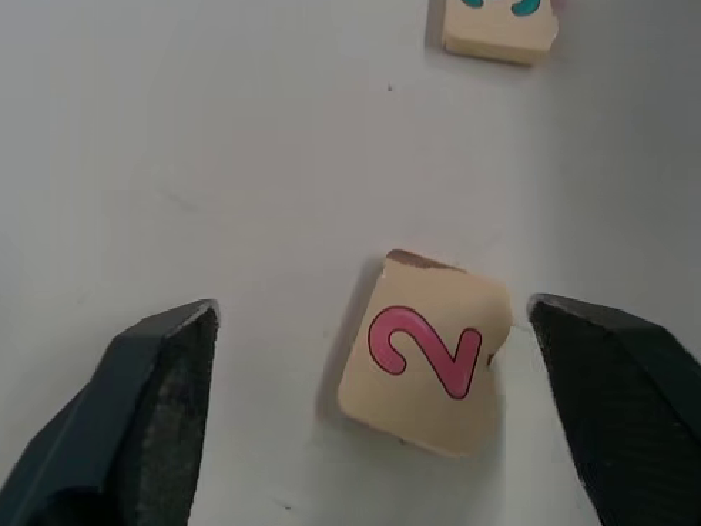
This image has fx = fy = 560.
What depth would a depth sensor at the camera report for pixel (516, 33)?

Approx. 5.5 inches

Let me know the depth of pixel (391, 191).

Approx. 4.8 inches

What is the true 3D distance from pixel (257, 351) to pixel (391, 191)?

Approx. 1.8 inches

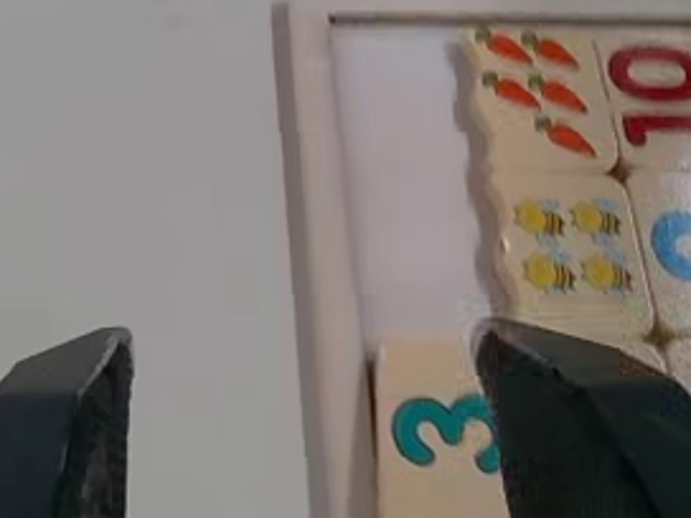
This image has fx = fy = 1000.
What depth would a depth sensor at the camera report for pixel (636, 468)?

Approx. 2.8 inches

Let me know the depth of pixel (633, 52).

Approx. 8.9 inches

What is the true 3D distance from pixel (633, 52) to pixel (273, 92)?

Approx. 3.2 inches

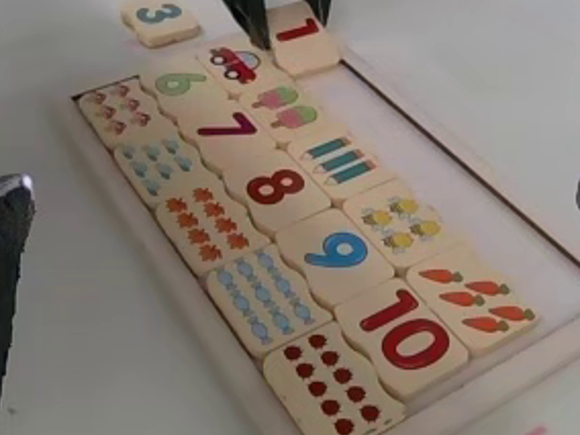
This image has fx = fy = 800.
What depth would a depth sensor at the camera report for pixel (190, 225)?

Approx. 10.5 inches

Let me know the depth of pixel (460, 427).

Approx. 8.8 inches

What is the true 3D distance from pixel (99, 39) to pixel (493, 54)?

Approx. 7.0 inches

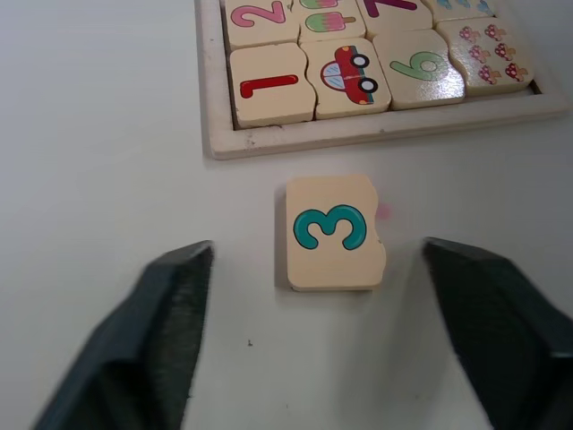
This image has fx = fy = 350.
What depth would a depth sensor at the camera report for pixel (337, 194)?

Approx. 4.3 inches

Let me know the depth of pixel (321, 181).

Approx. 4.4 inches

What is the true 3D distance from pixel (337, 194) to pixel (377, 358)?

Approx. 1.9 inches

